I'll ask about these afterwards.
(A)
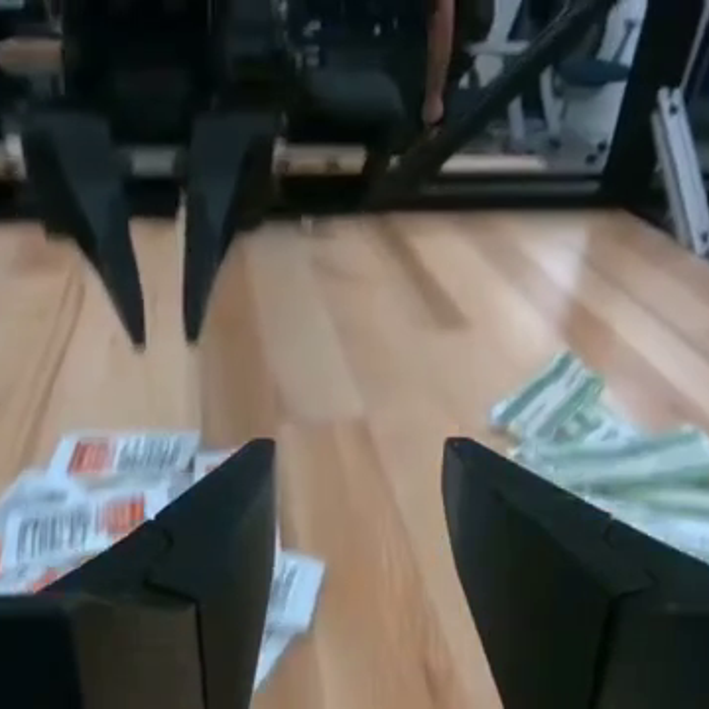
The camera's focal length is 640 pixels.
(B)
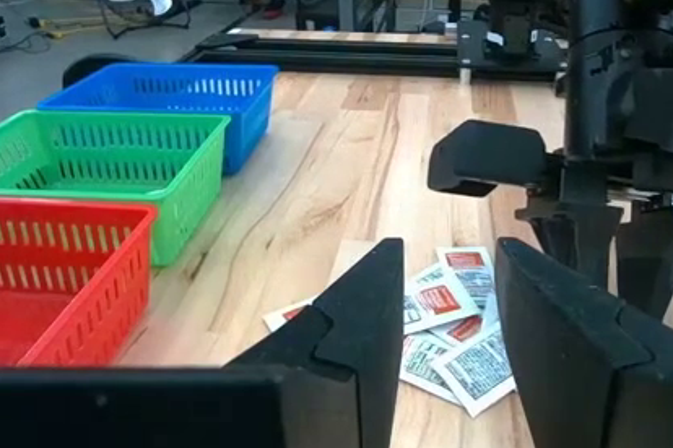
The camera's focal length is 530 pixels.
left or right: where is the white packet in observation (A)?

Left.

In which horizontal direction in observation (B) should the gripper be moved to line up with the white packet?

Right.

